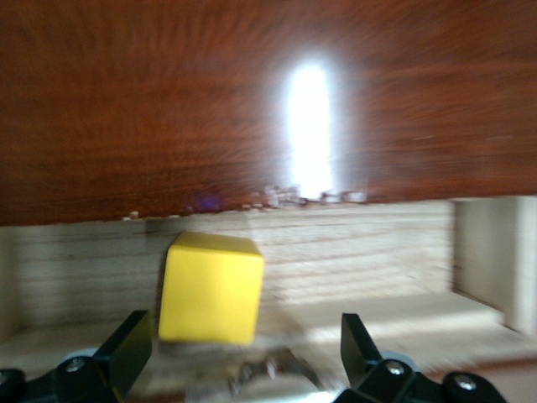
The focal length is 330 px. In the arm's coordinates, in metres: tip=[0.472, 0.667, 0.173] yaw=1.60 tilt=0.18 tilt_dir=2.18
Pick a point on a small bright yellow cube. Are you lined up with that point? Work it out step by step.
Small bright yellow cube: at (213, 274)
Where the gripper would land: (245, 304)
Offset right in the picture ≈ -0.017 m
Offset up in the picture ≈ 0.019 m
Picture right, in the arm's axes = (cos(yaw), sin(yaw)) = (cos(1.60), sin(1.60)) = (-0.029, 1.000)
Picture up, in the arm's axes = (-sin(yaw), cos(yaw)) = (-1.000, -0.029)
Move = offset right * picture right + offset up * picture up = -0.017 * (-0.029, 1.000) + 0.019 * (-1.000, -0.029) = (-0.019, -0.018) m
Goal = tip + move = (0.472, 0.667) + (-0.019, -0.018) = (0.453, 0.649) m
Distance to move = sqrt((-0.019)^2 + (-0.018)^2) = 0.026 m
Lined up (within 0.02 m)? 0.026 >= 0.02, so no
